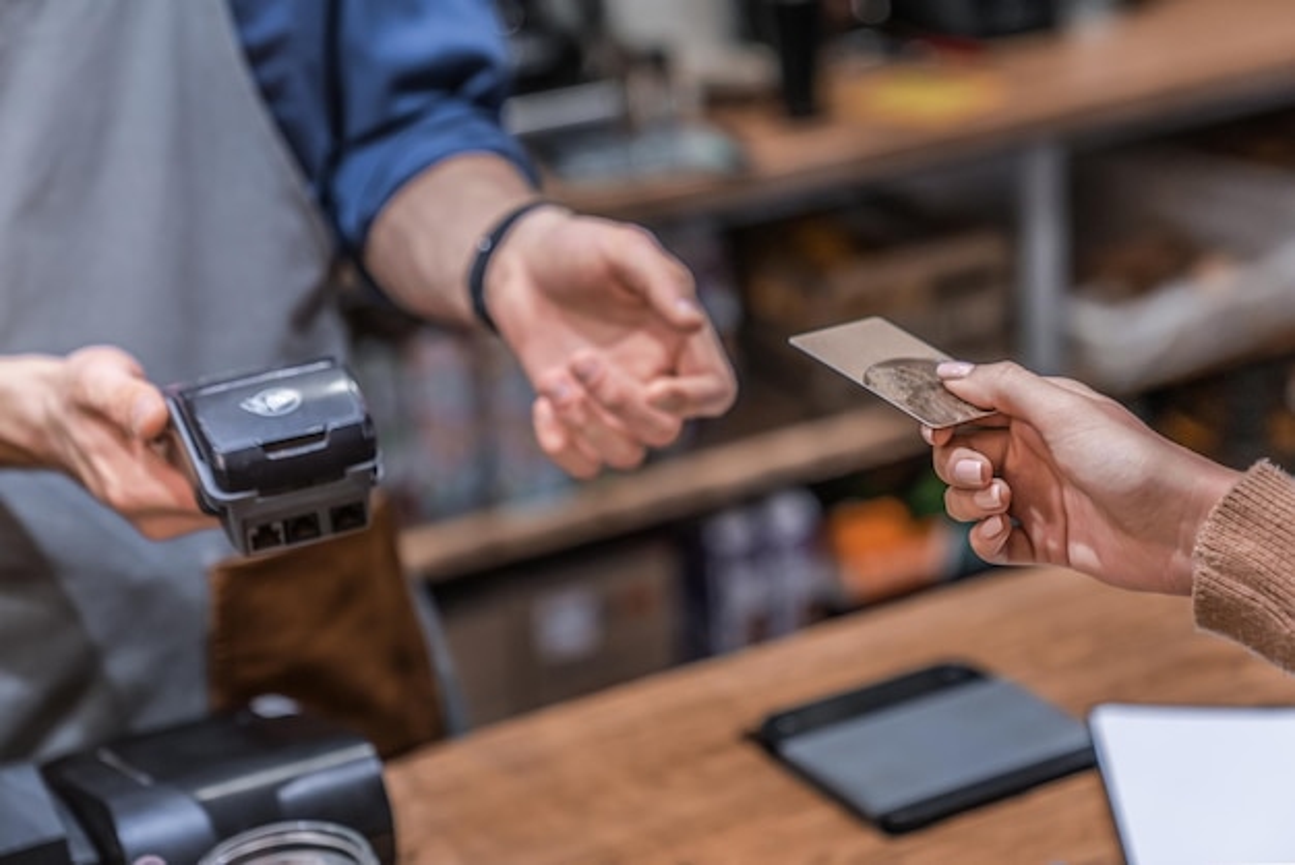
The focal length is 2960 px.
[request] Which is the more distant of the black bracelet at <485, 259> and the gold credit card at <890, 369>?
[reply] black bracelet
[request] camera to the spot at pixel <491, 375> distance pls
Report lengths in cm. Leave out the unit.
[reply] 212
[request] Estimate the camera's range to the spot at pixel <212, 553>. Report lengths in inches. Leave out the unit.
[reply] 58
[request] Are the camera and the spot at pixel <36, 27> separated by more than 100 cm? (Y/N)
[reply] Y.
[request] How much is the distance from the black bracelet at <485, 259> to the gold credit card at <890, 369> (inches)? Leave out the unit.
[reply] 13
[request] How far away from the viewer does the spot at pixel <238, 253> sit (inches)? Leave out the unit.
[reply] 59
